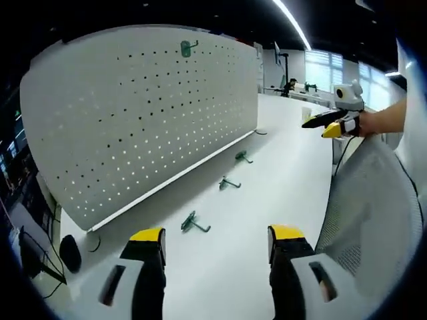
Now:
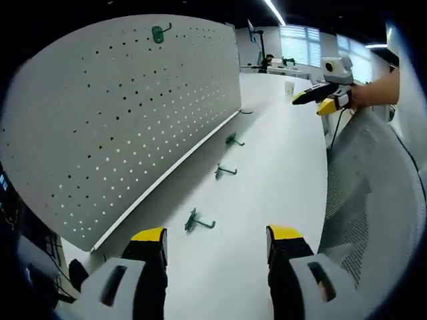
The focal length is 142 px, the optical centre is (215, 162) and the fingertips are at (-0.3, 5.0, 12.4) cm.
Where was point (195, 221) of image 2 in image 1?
[193, 222]
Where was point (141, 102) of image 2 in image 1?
[163, 108]
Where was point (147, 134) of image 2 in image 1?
[164, 137]
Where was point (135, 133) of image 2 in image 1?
[153, 135]
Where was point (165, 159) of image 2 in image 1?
[176, 164]
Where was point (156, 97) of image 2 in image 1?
[177, 106]
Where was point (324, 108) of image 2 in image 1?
[329, 131]
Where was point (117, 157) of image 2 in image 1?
[133, 152]
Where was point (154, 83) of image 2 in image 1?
[177, 93]
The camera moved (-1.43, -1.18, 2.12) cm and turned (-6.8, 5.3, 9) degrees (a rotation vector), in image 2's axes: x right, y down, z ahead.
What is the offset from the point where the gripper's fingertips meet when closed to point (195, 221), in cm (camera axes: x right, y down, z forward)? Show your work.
In image 1: (193, 222)
Lens distortion: too large to triangulate
Depth by eye ≈ 22.7 cm
Right of the camera ≈ -3.4 cm
Down from the camera ≈ 10.0 cm
From the fingertips = (right, down, depth) - fingertips = (-3.4, 10.0, 22.7) - (-0.3, 5.0, 12.4) = (-3.1, 5.0, 10.3) cm
Between the fingers? no
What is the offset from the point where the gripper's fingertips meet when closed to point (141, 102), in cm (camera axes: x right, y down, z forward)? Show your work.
In image 1: (163, 108)
Lens distortion: too large to triangulate
Depth by eye ≈ 21.8 cm
Right of the camera ≈ -13.6 cm
Down from the camera ≈ -11.2 cm
From the fingertips = (right, down, depth) - fingertips = (-13.6, -11.2, 21.8) - (-0.3, 5.0, 12.4) = (-13.3, -16.2, 9.4) cm
Between the fingers? no
